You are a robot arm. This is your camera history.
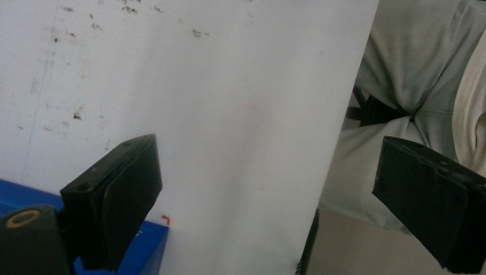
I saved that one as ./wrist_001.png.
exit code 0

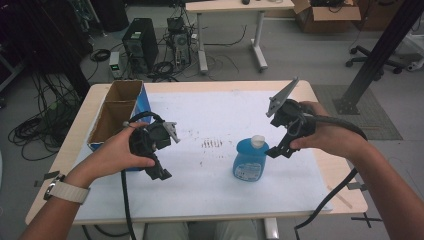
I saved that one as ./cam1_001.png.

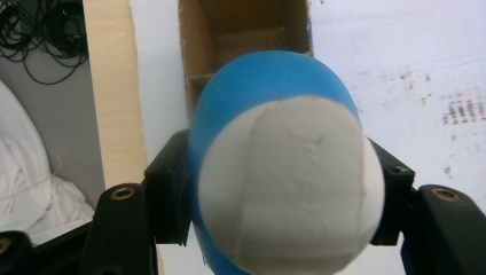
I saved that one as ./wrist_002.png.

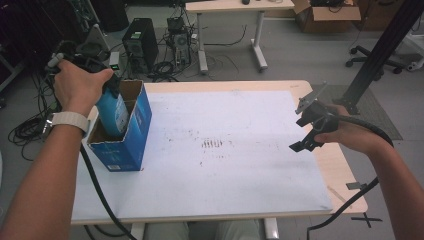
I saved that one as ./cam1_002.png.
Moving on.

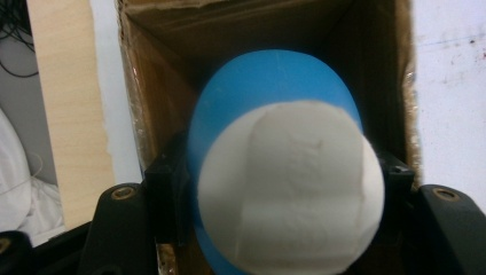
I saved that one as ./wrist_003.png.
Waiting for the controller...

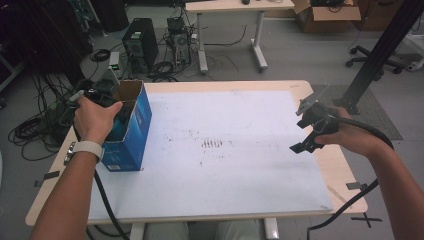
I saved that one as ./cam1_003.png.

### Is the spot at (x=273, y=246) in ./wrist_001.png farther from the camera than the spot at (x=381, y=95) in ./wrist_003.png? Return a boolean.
true

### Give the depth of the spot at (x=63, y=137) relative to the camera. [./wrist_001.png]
246 mm

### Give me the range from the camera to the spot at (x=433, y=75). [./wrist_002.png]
327 mm

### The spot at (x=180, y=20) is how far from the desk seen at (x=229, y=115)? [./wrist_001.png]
103 mm

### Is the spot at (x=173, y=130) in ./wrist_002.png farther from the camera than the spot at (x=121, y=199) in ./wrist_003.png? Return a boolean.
true

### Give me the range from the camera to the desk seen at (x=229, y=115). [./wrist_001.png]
246 mm

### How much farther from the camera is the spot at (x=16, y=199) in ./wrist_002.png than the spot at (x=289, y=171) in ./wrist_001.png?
801 mm

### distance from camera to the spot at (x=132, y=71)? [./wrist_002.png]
383 mm

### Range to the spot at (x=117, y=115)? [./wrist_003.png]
273 mm

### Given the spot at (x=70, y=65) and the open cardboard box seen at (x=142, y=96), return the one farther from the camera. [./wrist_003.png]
the spot at (x=70, y=65)

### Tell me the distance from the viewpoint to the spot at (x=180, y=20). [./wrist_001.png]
239 mm

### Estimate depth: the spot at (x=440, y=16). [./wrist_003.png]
231 mm

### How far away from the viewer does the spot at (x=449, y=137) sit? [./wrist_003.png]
234 mm

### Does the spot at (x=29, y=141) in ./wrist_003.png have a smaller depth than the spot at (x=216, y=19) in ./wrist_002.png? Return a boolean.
false

